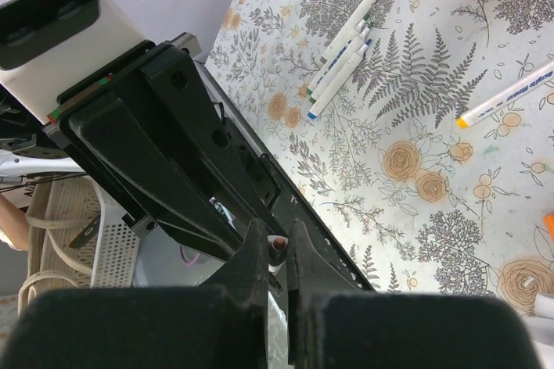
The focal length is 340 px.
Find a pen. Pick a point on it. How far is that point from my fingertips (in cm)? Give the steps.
Where the fingertips would meet: at (280, 224), depth ≈ 14.9 cm
Pen: at (354, 62), depth ≈ 38.0 cm
Ahead = object depth - fingertip depth = 38.0 - 14.9 = 23.1 cm
Right of the fingertips ≈ 8.1 cm
Down from the fingertips ≈ -15.6 cm
Straight-line distance = √(ahead² + right² + down²) = √(23.1² + 8.1² + (-15.6)²) = 29.0 cm
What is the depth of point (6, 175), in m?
0.42
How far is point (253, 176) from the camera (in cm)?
49.9
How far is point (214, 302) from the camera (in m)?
0.03
